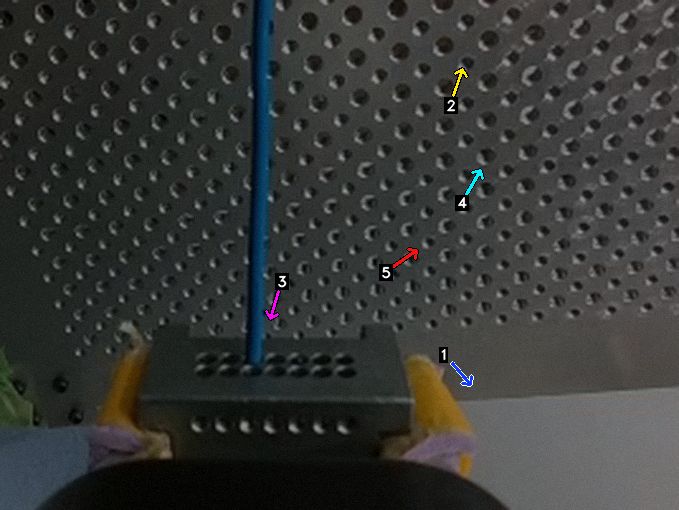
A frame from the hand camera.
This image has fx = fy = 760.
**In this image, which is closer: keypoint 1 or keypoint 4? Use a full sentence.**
Comparing keypoint 1 with keypoint 4, the nearer to the camera is keypoint 4.

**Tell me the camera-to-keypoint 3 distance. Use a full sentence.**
Keypoint 3 appears at a camera distance of 18.0 inches.

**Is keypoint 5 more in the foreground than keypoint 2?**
Nope.

